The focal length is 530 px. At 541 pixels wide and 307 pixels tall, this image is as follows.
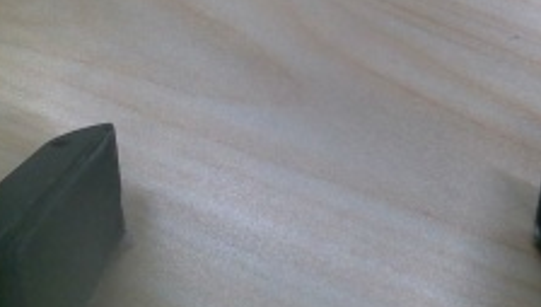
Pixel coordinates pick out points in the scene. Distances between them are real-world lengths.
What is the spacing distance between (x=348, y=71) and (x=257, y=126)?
0.03 m

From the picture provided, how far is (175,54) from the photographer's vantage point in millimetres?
123

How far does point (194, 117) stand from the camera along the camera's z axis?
0.12 m

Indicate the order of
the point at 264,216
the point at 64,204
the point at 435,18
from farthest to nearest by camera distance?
the point at 435,18 > the point at 264,216 > the point at 64,204

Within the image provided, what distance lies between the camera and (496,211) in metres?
0.10

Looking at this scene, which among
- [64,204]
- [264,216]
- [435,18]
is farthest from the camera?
[435,18]

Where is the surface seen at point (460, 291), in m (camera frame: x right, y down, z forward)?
(0.035, 0.026, 0.099)

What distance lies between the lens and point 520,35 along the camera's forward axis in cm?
12.3

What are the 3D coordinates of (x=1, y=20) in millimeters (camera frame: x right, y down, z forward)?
(-66, -33, 128)

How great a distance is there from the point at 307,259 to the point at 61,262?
0.154ft

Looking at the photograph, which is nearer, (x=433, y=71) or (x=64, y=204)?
(x=64, y=204)

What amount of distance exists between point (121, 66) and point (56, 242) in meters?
0.06

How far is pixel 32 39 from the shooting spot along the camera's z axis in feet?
0.41

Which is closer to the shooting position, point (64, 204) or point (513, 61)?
point (64, 204)

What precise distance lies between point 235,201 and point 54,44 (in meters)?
0.06

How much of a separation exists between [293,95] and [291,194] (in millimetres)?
24

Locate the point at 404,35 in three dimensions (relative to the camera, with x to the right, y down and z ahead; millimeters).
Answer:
(32, -29, 124)

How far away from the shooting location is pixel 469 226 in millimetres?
104

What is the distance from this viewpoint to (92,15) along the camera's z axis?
0.13m

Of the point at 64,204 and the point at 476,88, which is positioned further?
the point at 476,88

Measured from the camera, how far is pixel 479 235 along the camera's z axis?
10.3cm

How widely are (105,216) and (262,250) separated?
3.2cm

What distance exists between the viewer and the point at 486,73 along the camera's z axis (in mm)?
119
